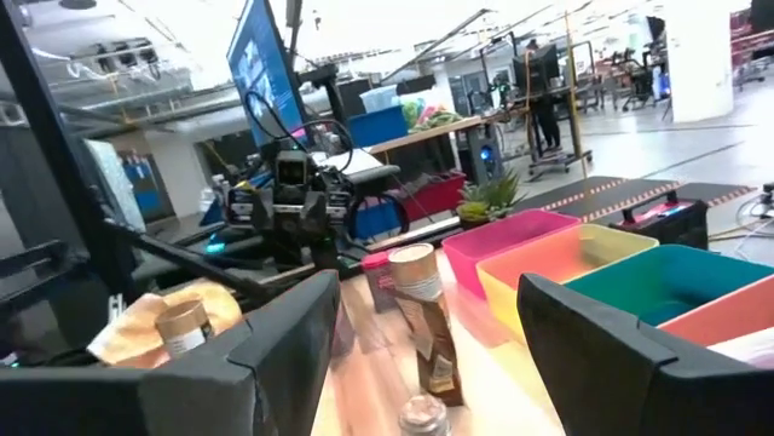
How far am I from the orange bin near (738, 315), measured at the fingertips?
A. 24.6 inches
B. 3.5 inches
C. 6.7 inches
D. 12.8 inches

D. 12.8 inches

